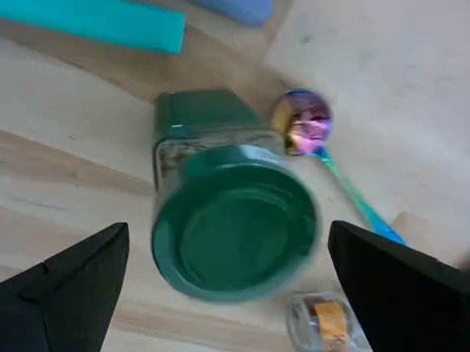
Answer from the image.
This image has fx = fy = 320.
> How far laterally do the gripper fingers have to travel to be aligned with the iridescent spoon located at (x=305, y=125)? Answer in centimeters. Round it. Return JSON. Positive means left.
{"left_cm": -4}
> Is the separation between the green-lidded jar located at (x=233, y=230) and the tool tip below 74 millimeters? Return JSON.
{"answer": true}
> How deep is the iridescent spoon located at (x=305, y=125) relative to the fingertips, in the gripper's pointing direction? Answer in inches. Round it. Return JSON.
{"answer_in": 3}
